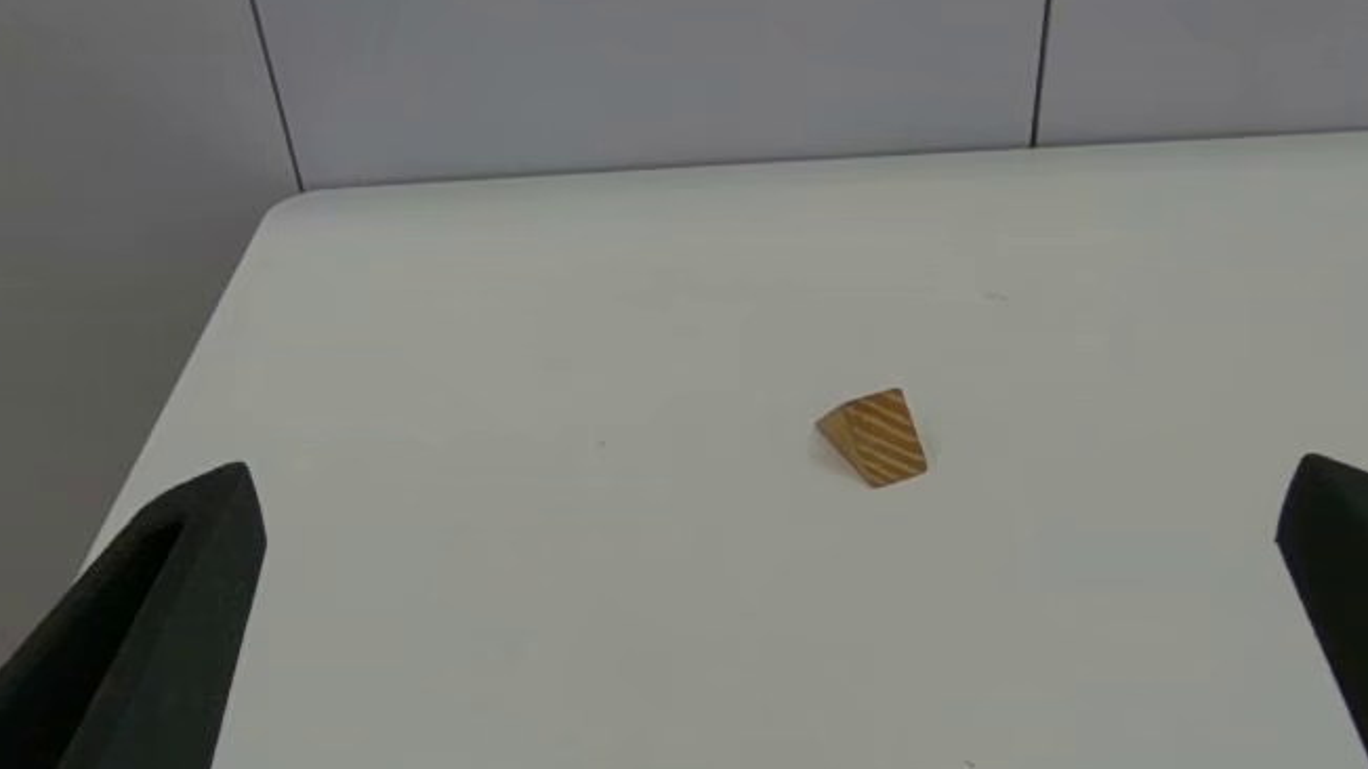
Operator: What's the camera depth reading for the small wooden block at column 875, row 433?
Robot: Close to 52.7 cm.
